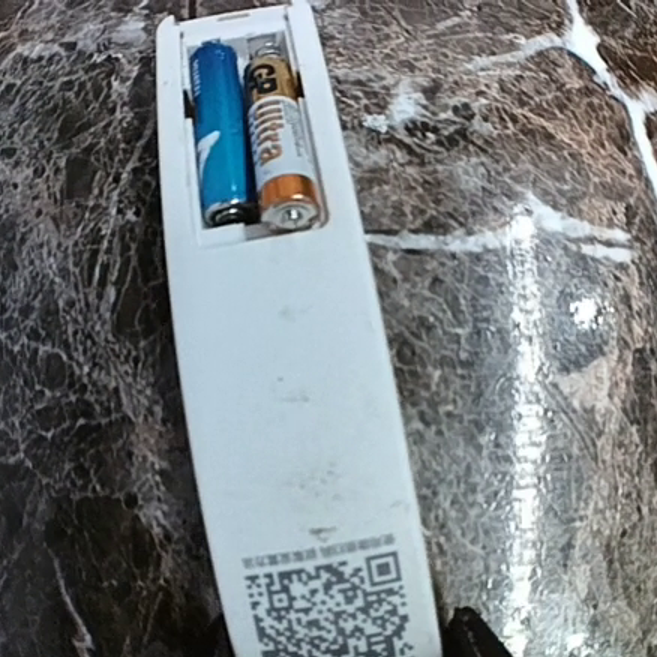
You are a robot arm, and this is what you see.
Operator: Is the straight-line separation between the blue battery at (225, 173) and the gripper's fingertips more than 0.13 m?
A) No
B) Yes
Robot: A
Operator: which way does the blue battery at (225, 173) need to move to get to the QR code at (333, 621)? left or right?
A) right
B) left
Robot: A
